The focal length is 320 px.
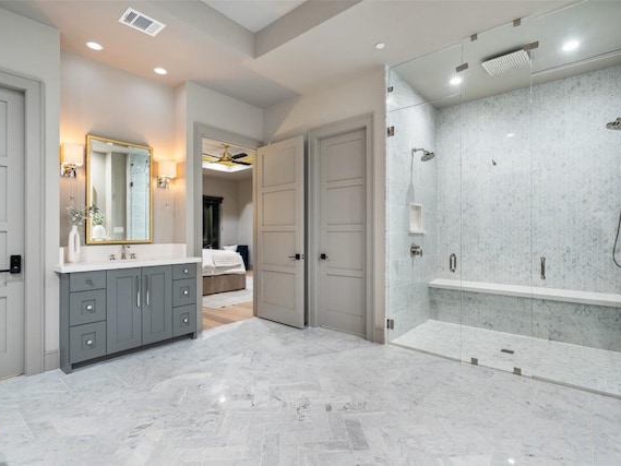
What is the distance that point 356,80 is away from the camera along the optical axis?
3.69m

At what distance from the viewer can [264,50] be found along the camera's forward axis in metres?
3.29

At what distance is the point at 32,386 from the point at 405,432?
2.77 meters

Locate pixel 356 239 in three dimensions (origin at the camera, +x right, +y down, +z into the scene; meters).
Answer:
(0.54, 0.08, 3.75)

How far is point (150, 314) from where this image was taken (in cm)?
328

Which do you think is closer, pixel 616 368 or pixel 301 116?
pixel 616 368

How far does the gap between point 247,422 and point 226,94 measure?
3.79m

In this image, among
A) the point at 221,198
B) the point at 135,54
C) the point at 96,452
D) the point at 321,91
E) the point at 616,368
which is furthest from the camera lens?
the point at 221,198

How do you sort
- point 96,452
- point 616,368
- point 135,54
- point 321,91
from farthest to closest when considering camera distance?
point 321,91, point 135,54, point 616,368, point 96,452

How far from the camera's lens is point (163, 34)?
9.71ft

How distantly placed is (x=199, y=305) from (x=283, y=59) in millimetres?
2856

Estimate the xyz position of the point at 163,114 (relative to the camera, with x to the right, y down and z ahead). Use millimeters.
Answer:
(-1770, -1434, 3955)

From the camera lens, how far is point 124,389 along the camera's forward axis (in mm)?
2498

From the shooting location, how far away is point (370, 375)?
8.79ft

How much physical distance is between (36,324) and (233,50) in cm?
303

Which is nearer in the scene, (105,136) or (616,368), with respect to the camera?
(616,368)

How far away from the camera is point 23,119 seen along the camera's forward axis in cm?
280

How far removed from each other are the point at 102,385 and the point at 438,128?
13.0 feet

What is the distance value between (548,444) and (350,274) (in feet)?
7.54

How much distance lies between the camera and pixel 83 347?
9.32 feet

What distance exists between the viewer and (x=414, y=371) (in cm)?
275

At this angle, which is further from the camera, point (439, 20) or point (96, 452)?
point (439, 20)

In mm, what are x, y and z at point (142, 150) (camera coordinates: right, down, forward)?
(-1913, -947, 3754)
